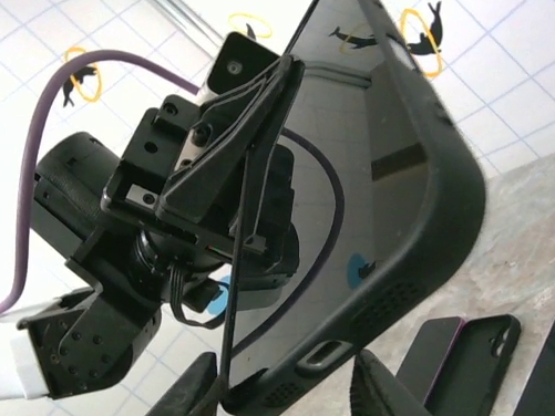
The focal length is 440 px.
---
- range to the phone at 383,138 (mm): 80
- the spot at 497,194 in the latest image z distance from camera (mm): 646
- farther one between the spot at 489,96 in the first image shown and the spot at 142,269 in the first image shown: spot at 489,96 in the first image shown
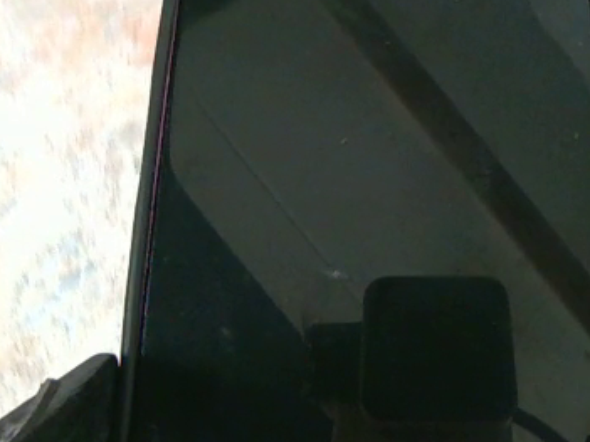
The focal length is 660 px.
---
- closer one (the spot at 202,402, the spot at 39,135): spot at 202,402
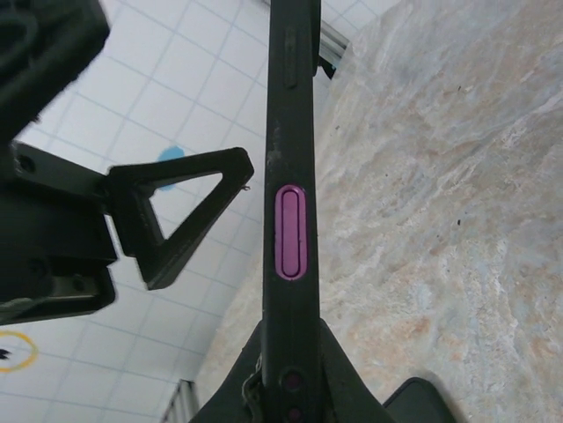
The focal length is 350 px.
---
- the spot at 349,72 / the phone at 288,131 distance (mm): 568
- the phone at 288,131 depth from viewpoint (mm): 71
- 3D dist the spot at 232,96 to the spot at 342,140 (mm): 264
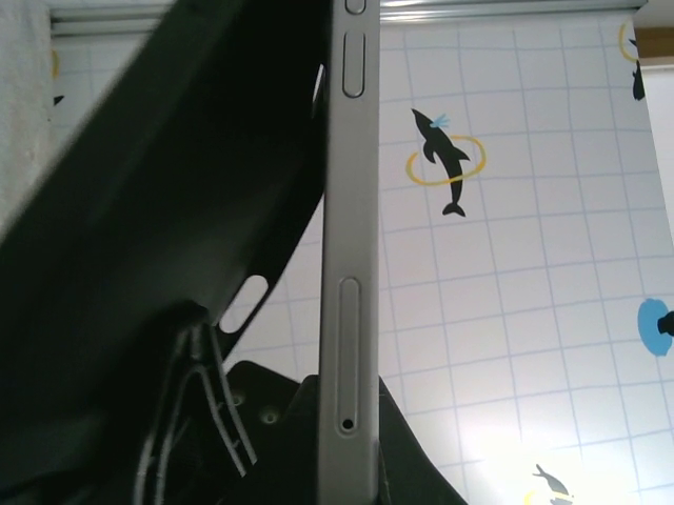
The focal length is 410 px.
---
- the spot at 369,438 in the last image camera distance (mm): 62
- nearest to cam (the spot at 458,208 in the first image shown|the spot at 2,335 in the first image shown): spot at 458,208 in the first image shown
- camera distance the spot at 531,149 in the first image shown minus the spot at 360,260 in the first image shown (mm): 560
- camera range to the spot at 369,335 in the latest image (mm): 66
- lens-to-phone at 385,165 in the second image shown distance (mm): 98
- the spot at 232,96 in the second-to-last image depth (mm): 649
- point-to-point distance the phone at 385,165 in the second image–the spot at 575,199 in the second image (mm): 28
